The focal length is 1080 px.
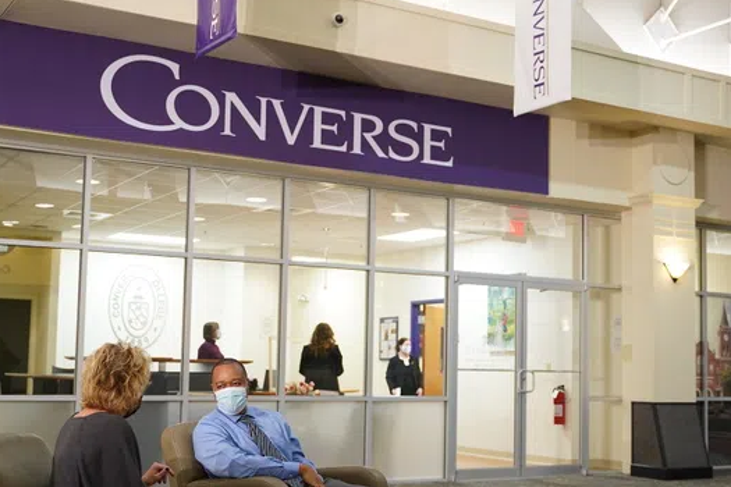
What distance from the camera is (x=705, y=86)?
11495mm

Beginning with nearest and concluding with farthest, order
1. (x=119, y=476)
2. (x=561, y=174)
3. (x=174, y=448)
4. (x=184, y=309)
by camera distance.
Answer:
(x=119, y=476) < (x=174, y=448) < (x=184, y=309) < (x=561, y=174)

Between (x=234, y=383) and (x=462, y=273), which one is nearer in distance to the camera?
(x=234, y=383)

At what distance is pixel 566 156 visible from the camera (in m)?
11.5

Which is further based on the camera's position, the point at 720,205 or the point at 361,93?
the point at 720,205

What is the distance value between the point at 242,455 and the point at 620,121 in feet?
24.9

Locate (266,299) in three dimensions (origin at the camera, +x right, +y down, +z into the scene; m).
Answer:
(-0.91, 0.52, 9.89)

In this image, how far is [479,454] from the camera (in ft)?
35.8

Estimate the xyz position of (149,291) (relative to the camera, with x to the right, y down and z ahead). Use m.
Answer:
(-1.86, 0.41, 9.29)

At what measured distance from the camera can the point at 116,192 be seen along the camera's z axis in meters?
9.23

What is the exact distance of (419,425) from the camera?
10.5m

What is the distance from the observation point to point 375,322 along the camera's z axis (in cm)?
1042

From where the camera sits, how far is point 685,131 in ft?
38.8

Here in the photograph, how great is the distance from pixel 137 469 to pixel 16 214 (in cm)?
561

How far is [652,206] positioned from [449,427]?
3349 millimetres

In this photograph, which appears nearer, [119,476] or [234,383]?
[119,476]

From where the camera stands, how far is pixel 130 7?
27.2ft

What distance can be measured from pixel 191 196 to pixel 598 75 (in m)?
4.18

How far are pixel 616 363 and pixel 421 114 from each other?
3.77 meters

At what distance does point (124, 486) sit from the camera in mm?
3528

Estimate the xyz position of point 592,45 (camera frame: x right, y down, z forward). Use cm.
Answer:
(223, -194, 1059)

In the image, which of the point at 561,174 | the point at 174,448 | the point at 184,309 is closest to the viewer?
the point at 174,448

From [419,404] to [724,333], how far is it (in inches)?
176
